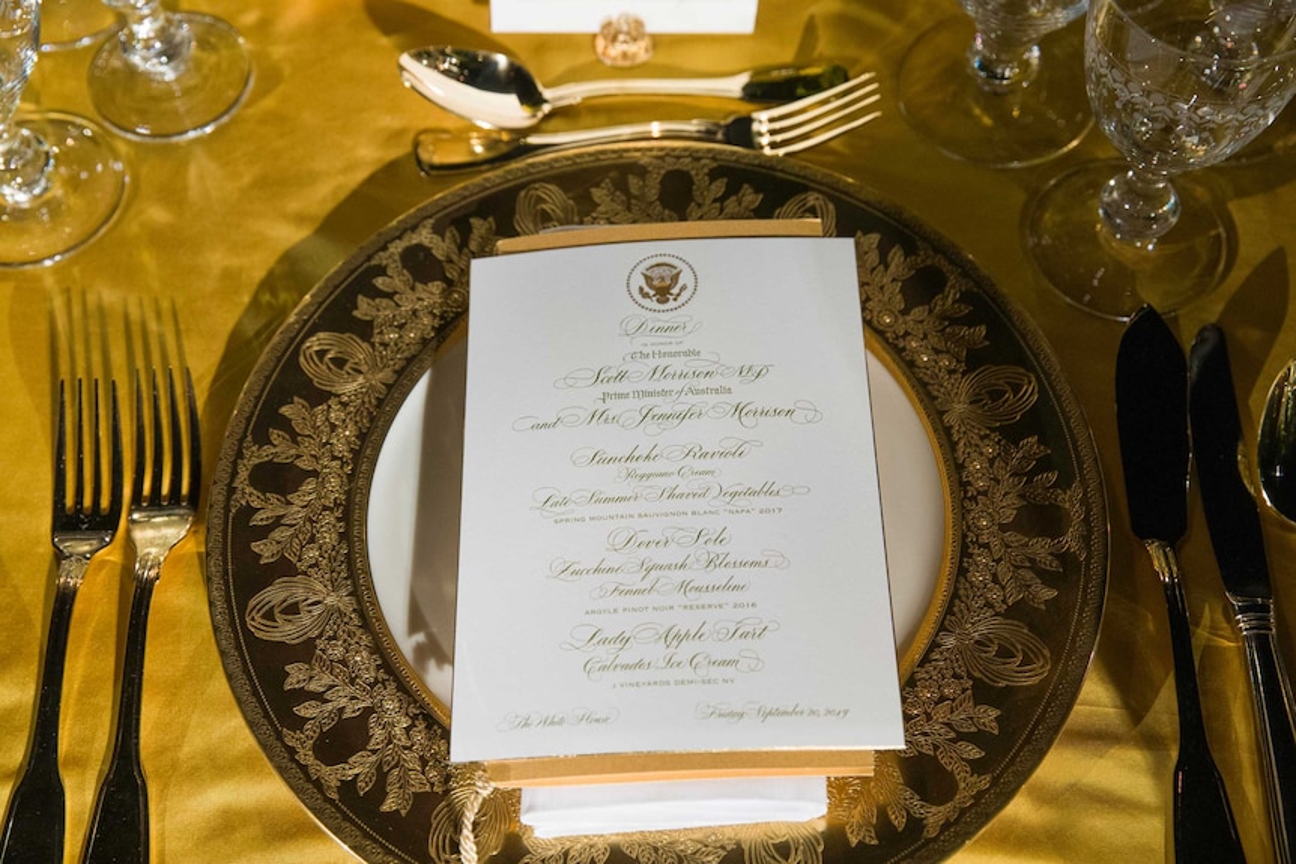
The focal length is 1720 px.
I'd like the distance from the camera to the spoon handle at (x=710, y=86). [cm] I'd estimate 66.8 cm.
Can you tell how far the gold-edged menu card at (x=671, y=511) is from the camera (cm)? Around 55.5 cm.
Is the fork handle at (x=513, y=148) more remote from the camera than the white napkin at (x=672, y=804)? yes
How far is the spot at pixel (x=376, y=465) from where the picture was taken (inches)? It's 22.9 in away.
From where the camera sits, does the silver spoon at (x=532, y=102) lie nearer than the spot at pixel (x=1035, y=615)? no
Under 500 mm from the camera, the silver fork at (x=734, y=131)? no
